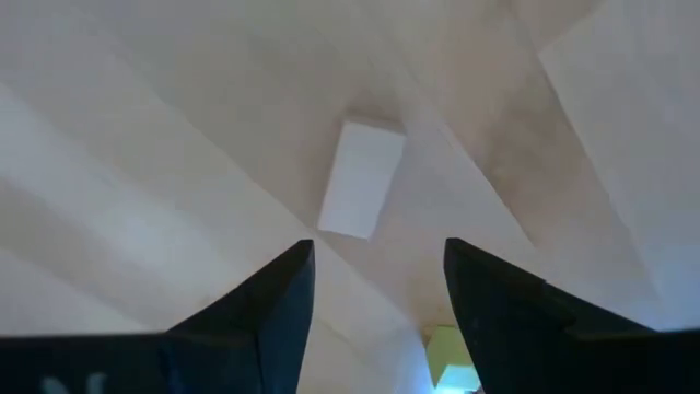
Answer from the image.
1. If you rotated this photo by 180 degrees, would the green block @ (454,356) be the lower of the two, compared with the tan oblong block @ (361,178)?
No.
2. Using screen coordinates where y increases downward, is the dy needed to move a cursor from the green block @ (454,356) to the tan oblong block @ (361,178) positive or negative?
Negative.
